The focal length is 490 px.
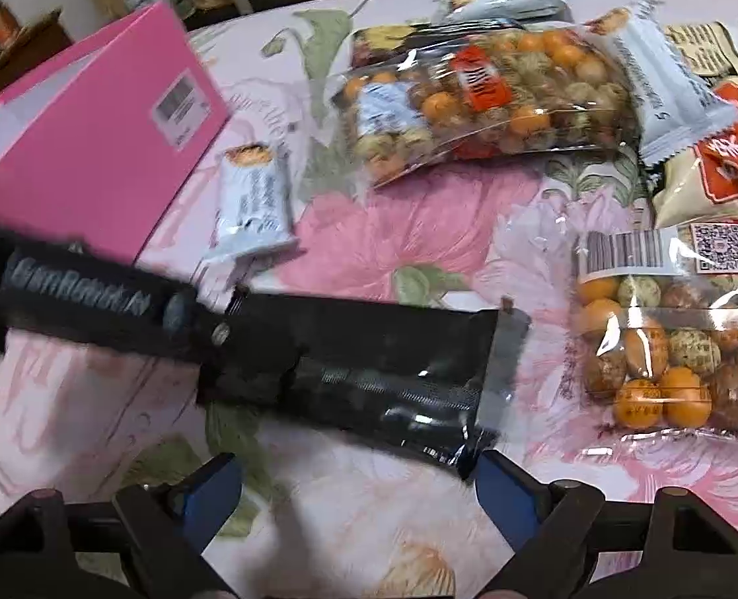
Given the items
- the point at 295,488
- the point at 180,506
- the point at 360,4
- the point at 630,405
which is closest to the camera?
the point at 180,506

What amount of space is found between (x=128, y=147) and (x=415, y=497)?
257 millimetres

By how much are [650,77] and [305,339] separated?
0.18m

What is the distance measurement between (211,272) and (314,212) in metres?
0.06

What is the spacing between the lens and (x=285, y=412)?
0.18m

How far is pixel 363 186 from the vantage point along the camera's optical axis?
0.25 metres

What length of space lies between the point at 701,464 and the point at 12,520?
0.19 m

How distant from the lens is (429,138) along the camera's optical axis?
21.9cm

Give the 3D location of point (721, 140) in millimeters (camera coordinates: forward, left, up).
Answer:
(155, -142, 69)

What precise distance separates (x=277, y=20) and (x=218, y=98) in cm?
19.8

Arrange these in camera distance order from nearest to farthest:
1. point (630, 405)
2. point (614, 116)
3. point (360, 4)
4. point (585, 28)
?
point (630, 405) → point (614, 116) → point (585, 28) → point (360, 4)

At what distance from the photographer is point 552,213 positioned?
0.21 metres

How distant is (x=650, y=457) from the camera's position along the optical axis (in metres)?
0.14

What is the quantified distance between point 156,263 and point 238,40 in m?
0.31

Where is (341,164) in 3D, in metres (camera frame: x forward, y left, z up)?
(0.262, 0.014, 0.073)

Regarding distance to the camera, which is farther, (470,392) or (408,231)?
(408,231)

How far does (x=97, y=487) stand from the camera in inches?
7.78

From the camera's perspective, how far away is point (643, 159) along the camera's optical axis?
0.589 ft

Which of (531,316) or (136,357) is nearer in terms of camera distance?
(531,316)

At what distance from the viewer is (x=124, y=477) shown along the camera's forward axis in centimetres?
19.6

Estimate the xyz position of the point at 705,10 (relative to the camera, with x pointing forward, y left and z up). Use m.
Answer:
(0.279, -0.271, 0.244)

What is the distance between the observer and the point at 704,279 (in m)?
0.14

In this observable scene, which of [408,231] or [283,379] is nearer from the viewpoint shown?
[283,379]
